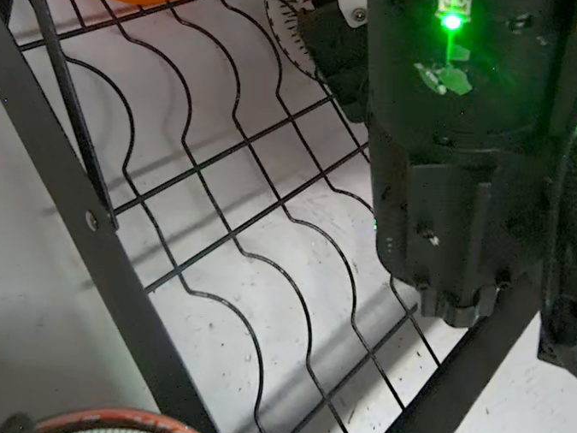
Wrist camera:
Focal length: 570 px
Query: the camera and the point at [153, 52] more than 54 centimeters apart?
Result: No.
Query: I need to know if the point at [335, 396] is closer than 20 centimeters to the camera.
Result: No.
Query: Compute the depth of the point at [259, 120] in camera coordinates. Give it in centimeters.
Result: 35.0
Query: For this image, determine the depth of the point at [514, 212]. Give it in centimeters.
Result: 17.0
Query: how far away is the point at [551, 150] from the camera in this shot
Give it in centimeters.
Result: 15.0
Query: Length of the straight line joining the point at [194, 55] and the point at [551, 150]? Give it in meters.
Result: 0.244
